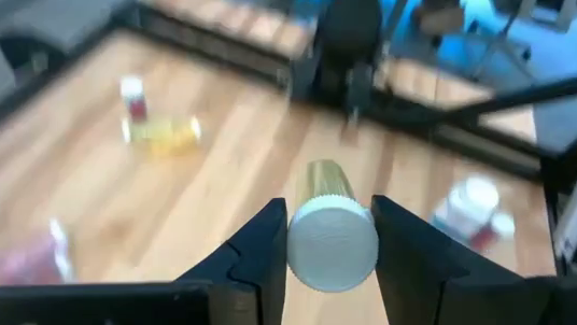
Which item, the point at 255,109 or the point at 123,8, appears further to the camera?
the point at 123,8

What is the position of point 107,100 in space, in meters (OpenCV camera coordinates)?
(-0.256, -0.088, 0.491)

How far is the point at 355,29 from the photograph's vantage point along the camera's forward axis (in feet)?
1.41

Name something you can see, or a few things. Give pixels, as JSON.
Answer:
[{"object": "small amber medicine bottle", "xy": [328, 189]}]

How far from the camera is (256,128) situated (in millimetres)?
504

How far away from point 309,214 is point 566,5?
2102 millimetres

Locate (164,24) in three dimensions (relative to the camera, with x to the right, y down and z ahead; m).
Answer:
(-0.214, -0.239, 0.596)

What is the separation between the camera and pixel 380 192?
47.1cm

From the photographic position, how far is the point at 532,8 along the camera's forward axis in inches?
65.43

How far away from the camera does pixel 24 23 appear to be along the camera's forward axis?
177.9cm

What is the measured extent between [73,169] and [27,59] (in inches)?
8.23

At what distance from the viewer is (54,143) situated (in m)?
0.44

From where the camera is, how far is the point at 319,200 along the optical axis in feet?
0.32

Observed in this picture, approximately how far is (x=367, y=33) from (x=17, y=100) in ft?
1.53

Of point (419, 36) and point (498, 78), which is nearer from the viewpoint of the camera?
point (498, 78)

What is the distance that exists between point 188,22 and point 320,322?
0.51 meters

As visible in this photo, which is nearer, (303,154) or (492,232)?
(492,232)

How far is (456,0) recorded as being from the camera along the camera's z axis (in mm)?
2121
